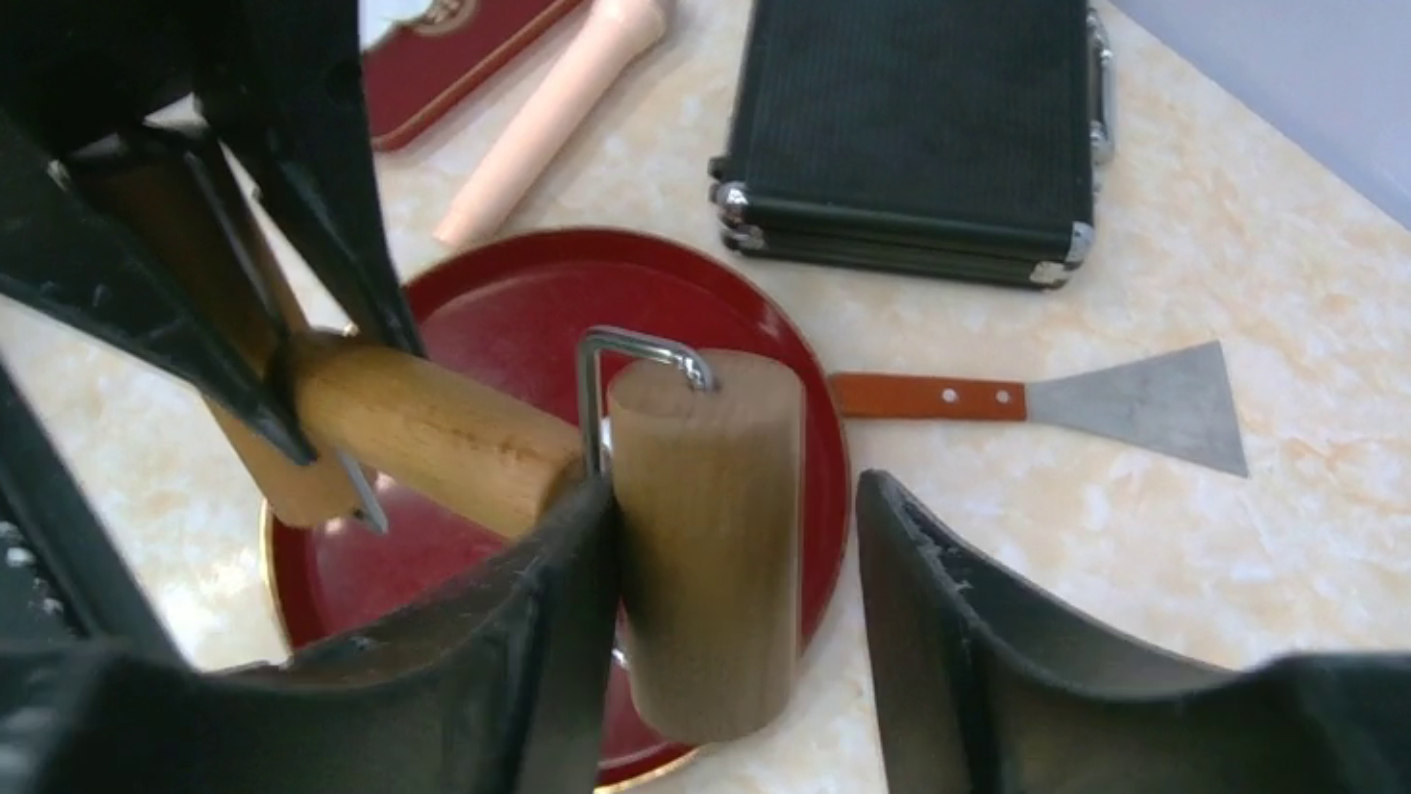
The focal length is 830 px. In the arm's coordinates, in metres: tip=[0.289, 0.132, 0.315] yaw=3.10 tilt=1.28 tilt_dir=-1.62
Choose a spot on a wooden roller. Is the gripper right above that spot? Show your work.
Wooden roller: pixel (704, 445)
Spot straight below the gripper: (741, 493)
Offset right in the image ~ -0.006 m
Offset up in the image ~ -0.003 m
Image right, in the arm's axes = (cos(yaw), sin(yaw)) = (cos(3.10), sin(3.10)) = (-0.999, 0.042)
Image up, in the arm's axes = (-sin(yaw), cos(yaw)) = (-0.042, -0.999)
Move = offset right * image right + offset up * image up = -0.006 * (-0.999, 0.042) + (-0.003) * (-0.042, -0.999) = (0.006, 0.003) m
Goal = tip + move = (0.289, 0.132) + (0.006, 0.003) = (0.295, 0.135) m
Length of the move = sqrt(0.006**2 + 0.003**2) = 0.007 m
Lined up (within 0.02 m)? 0.007 < 0.02, so yes
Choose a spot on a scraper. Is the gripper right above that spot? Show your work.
Scraper: pixel (1150, 402)
Spot straight below the gripper: (741, 493)
Offset right in the image ~ 0.238 m
Offset up in the image ~ 0.138 m
Image right, in the arm's axes = (cos(yaw), sin(yaw)) = (cos(3.10), sin(3.10)) = (-0.999, 0.042)
Image up, in the arm's axes = (-sin(yaw), cos(yaw)) = (-0.042, -0.999)
Move = offset right * image right + offset up * image up = 0.238 * (-0.999, 0.042) + 0.138 * (-0.042, -0.999) = (-0.244, -0.128) m
Goal = tip + move = (0.289, 0.132) + (-0.244, -0.128) = (0.045, 0.004) m
Length of the move = sqrt((-0.244)**2 + (-0.128)**2) = 0.276 m
Lined up (within 0.02 m)? 0.276 >= 0.02, so no
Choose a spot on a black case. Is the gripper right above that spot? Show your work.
Black case: pixel (923, 102)
Spot straight below the gripper: (741, 493)
Offset right in the image ~ 0.105 m
Offset up in the image ~ 0.294 m
Image right, in the arm's axes = (cos(yaw), sin(yaw)) = (cos(3.10), sin(3.10)) = (-0.999, 0.042)
Image up, in the arm's axes = (-sin(yaw), cos(yaw)) = (-0.042, -0.999)
Move = offset right * image right + offset up * image up = 0.105 * (-0.999, 0.042) + 0.294 * (-0.042, -0.999) = (-0.117, -0.289) m
Goal = tip + move = (0.289, 0.132) + (-0.117, -0.289) = (0.172, -0.157) m
Length of the move = sqrt((-0.117)**2 + (-0.289)**2) = 0.312 m
Lined up (within 0.02 m)? 0.312 >= 0.02, so no
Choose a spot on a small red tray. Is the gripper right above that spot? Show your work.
Small red tray: pixel (510, 300)
Spot straight below the gripper: (741, 493)
Offset right in the image ~ -0.133 m
Offset up in the image ~ 0.199 m
Image right, in the arm's axes = (cos(yaw), sin(yaw)) = (cos(3.10), sin(3.10)) = (-0.999, 0.042)
Image up, in the arm's axes = (-sin(yaw), cos(yaw)) = (-0.042, -0.999)
Move = offset right * image right + offset up * image up = -0.133 * (-0.999, 0.042) + 0.199 * (-0.042, -0.999) = (0.125, -0.204) m
Goal = tip + move = (0.289, 0.132) + (0.125, -0.204) = (0.414, -0.072) m
Length of the move = sqrt(0.125**2 + (-0.204)**2) = 0.239 m
Lined up (within 0.02 m)? 0.239 >= 0.02, so no
